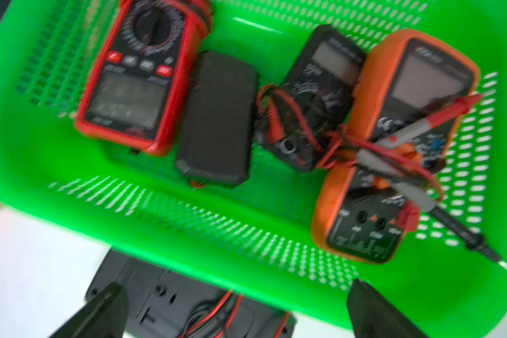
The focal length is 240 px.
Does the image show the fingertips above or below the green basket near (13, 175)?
In the image, the fingertips are below the green basket near (13, 175).

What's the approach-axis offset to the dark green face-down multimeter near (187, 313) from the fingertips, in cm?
About 6.4 centimetres along the axis.

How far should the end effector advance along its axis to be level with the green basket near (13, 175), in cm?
I'd say 7.3 centimetres.

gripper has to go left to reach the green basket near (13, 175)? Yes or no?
Yes.

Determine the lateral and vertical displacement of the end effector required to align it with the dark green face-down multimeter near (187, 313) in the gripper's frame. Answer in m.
You'd move 0.041 metres to the left and 0.113 metres down.

